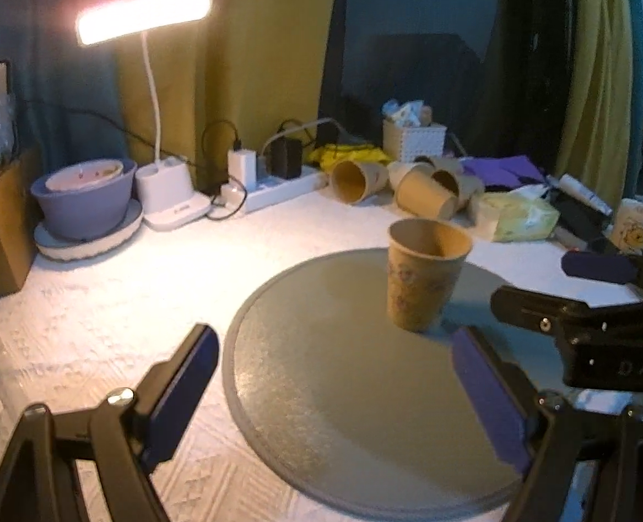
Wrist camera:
### Give me the range from the camera to the spot at pixel (320,223).
48.6 cm

### camera to the spot at pixel (160,218) distance pls
45.1 cm

### I'm trying to tell which is farther from the camera, the spot at pixel (57,135) or the spot at pixel (402,27).
The spot at pixel (402,27)

### Find which of the spot at pixel (199,131) and the spot at pixel (244,304) lies farther from the camera.
The spot at pixel (199,131)

